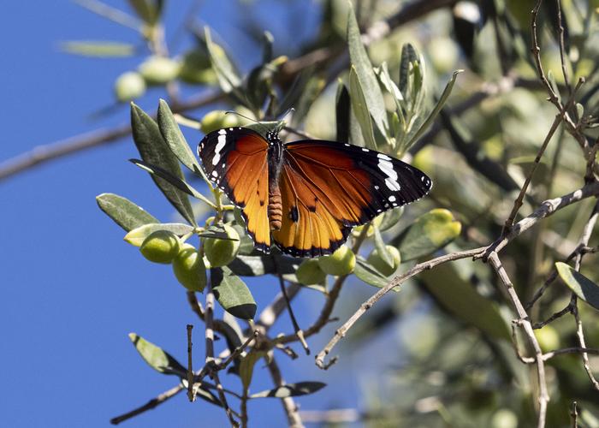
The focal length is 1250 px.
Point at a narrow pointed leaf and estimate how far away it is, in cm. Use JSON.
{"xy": [159, 159], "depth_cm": 36.7}
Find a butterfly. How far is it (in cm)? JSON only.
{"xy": [305, 187], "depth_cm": 39.1}
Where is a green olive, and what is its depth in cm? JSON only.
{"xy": [190, 269], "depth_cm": 35.4}
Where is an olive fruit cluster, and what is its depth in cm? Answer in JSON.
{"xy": [190, 255], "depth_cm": 35.5}
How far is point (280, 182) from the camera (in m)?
0.398
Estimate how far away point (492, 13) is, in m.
0.514
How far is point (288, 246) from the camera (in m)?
0.378
